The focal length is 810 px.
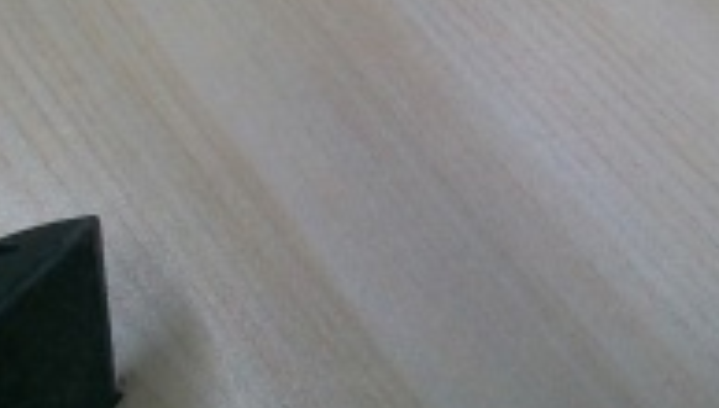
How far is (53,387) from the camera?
0.251 feet

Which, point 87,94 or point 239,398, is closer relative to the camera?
point 239,398

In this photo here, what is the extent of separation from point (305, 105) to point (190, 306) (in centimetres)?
3.3

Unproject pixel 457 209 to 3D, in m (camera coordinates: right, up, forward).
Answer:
(0.013, -0.001, 0.107)

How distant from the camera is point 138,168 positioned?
0.369 ft

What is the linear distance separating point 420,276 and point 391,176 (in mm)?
15

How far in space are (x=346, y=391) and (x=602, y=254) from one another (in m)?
0.037

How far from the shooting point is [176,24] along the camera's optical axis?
0.124 m

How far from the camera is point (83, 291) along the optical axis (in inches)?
3.21

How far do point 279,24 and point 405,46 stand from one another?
2.0 centimetres

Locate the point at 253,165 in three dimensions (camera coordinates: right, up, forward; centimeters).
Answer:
(-1.4, 0.5, 11.2)

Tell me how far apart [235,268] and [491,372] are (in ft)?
0.114

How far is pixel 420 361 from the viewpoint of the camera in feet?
0.322

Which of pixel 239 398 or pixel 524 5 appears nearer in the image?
pixel 239 398

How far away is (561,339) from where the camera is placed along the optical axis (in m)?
0.098

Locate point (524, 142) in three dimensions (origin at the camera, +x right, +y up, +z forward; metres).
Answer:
(0.023, 0.009, 0.111)

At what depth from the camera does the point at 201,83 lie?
4.66 inches

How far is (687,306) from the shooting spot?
0.326ft

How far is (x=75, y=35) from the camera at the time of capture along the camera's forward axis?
0.124 meters
